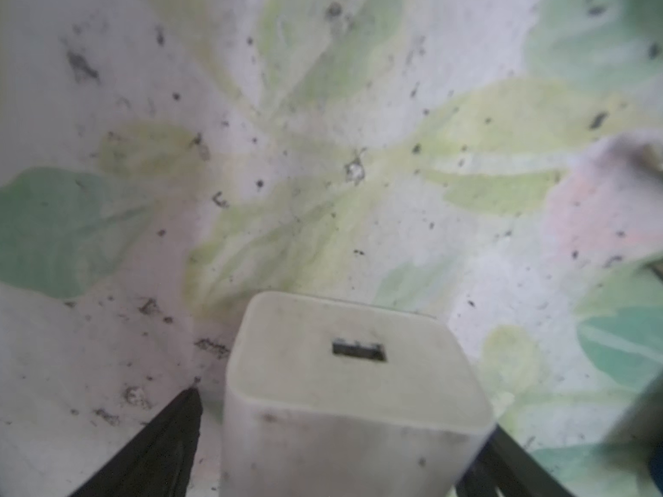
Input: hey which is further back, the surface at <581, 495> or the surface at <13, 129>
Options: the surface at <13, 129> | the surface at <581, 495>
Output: the surface at <581, 495>
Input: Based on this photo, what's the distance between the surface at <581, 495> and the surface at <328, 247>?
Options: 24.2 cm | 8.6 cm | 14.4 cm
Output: 14.4 cm
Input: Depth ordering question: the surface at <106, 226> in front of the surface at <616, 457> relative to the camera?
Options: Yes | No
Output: Yes
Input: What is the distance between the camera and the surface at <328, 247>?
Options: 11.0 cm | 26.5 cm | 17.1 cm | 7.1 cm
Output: 7.1 cm
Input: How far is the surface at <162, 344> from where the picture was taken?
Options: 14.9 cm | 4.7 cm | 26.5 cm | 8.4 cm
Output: 8.4 cm
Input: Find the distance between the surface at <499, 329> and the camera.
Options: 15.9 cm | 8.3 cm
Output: 8.3 cm
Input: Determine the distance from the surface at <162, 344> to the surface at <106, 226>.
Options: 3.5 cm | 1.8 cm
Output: 3.5 cm
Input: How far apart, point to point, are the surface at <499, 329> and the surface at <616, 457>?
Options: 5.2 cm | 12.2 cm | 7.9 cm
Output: 7.9 cm
